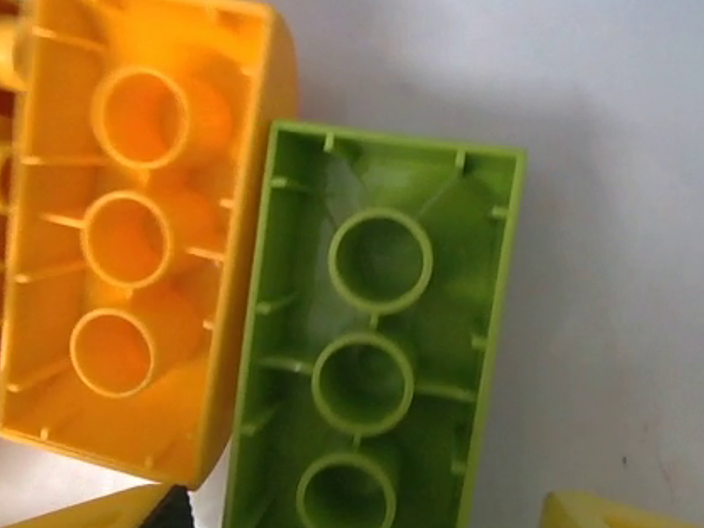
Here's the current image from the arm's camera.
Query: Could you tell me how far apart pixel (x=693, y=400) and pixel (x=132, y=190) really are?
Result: 0.088 meters
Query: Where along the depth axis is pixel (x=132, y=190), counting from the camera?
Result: 0.094 meters
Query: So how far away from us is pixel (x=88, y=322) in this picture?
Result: 0.090 meters
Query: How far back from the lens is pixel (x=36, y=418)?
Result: 0.095 meters
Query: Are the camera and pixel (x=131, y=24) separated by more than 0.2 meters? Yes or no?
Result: No
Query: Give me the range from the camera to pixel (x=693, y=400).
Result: 0.099 meters
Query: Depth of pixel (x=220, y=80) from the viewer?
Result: 0.090 meters
